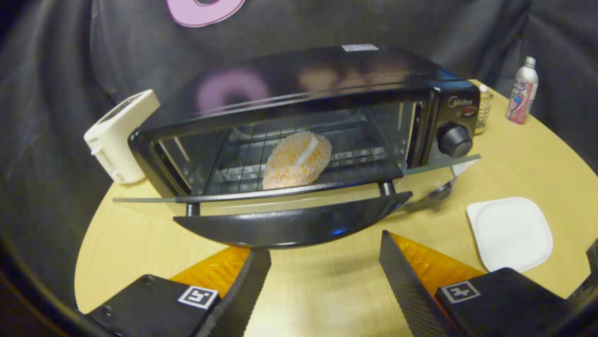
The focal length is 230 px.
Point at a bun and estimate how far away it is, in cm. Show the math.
Location: (296, 160)
Endpoints: (266, 162), (332, 155)
Size in pixels = sqrt((332 - 266)^2 + (162 - 155)^2) = 66 px
True size: about 6.8 cm
Distance = focal length * true size / size in pixels = 230 * 6.8 / 66 = 23.7 cm
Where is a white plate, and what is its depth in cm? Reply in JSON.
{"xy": [509, 233], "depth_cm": 21.8}
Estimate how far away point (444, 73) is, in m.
0.195
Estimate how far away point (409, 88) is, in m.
0.167
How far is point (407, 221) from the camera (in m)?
0.275
